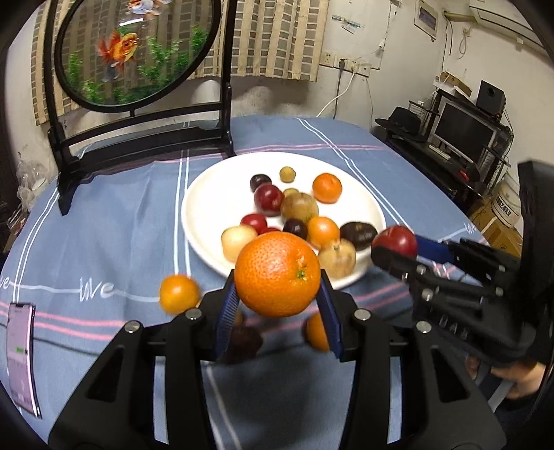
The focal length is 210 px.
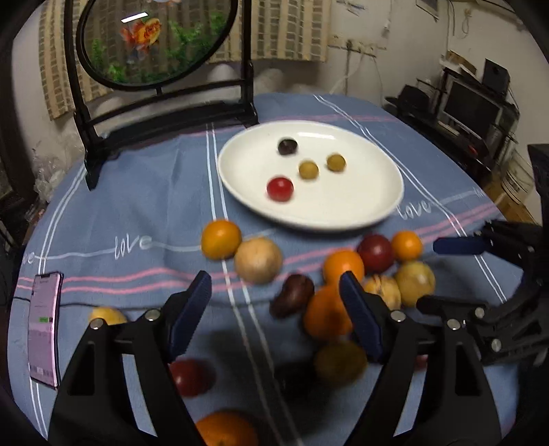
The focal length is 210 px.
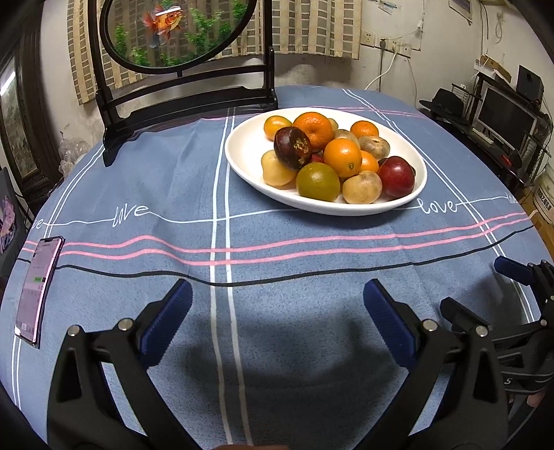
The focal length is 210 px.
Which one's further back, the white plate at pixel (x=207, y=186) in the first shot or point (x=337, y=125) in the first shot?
point (x=337, y=125) in the first shot

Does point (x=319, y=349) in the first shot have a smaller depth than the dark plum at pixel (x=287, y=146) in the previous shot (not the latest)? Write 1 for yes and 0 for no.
1

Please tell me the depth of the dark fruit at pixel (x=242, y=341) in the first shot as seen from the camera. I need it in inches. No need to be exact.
about 5 inches

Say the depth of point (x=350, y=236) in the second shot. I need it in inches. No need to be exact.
about 9 inches

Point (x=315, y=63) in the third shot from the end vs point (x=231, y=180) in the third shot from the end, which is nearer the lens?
point (x=231, y=180) in the third shot from the end

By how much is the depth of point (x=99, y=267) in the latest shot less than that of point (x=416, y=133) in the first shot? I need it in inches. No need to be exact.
32 inches

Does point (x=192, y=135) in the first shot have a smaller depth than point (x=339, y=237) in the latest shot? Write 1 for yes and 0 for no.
0

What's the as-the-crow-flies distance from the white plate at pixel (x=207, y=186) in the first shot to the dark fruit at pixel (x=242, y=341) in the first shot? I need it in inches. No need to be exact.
about 8 inches

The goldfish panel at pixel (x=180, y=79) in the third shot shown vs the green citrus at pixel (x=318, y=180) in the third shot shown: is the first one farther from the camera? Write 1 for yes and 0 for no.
1

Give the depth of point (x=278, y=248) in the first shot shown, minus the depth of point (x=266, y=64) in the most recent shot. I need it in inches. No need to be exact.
-9 inches

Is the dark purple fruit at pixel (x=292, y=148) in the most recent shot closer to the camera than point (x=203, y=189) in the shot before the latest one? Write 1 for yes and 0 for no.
1

